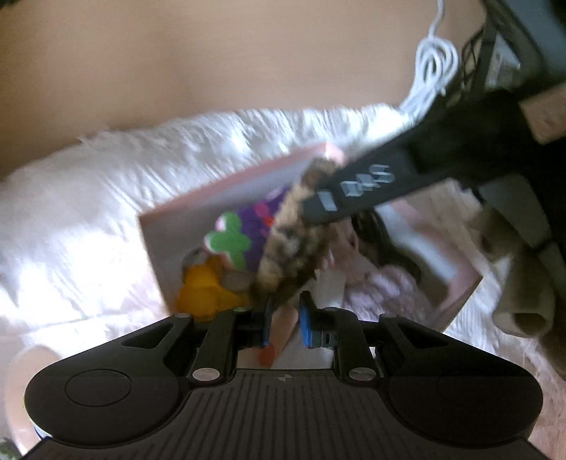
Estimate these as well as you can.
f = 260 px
**Which one is deeper in the image, pixel (x=406, y=66) or pixel (x=365, y=16)?**
pixel (x=406, y=66)

**Distance of pixel (x=192, y=288) from camera < 9.5 cm?**
nope

**Would you say pixel (x=339, y=364) sits under 15 cm away from the camera?**
yep

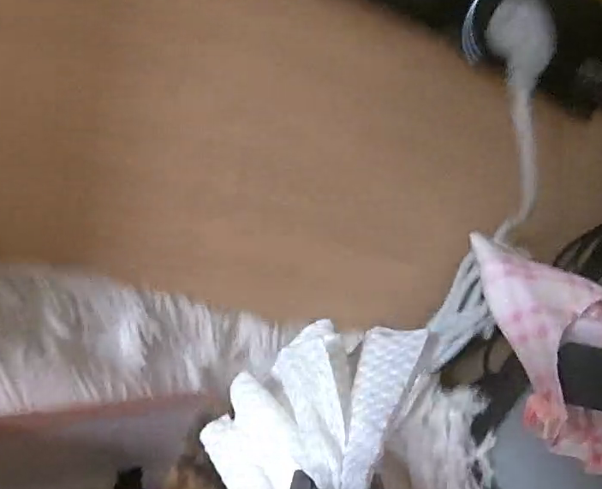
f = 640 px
**Which one is deeper in the image, pixel (x=411, y=143) or pixel (x=411, y=444)?**
pixel (x=411, y=444)

**Distance of pixel (x=434, y=301) from camera < 60 cm?**
yep

**Would you say pixel (x=321, y=267) sits under 90 cm away from the camera?**
yep

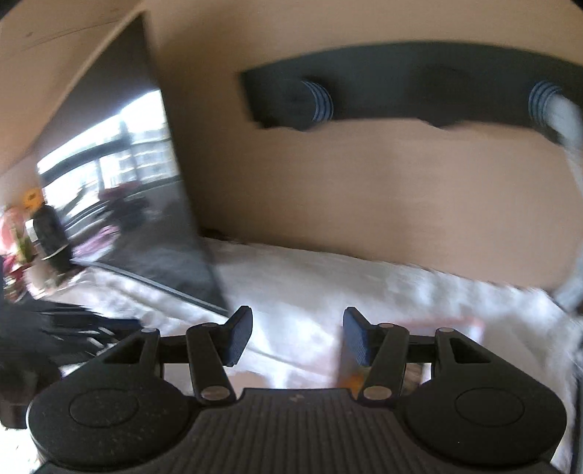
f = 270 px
**Which one is deeper in the image, pixel (x=418, y=354) or pixel (x=98, y=97)?**
pixel (x=98, y=97)

**Distance of pixel (x=383, y=364) from camera < 12 cm?**
yep

**Would you say pixel (x=427, y=89) sits under 39 cm away from the camera?**
yep

